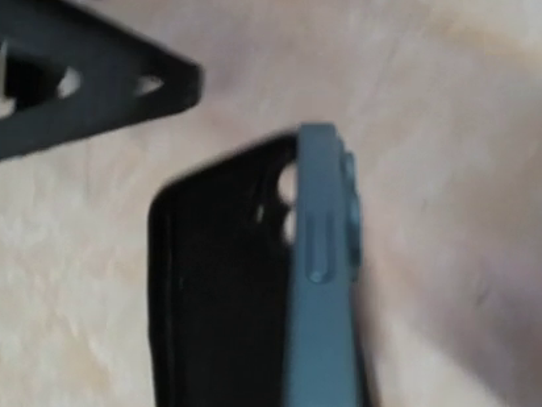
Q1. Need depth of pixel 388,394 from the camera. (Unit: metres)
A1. 0.196

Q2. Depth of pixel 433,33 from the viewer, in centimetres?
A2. 23.7

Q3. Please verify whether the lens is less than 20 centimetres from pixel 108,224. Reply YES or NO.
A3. NO

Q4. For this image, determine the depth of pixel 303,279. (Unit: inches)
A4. 3.3

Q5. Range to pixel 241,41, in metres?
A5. 0.290

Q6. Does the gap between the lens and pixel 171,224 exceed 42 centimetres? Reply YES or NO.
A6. NO

